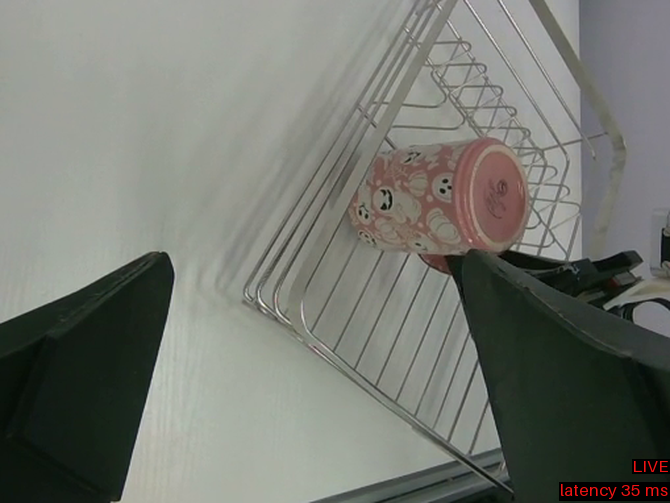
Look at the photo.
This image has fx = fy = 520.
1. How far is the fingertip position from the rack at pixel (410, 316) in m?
0.39
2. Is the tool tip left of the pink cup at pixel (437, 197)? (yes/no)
yes
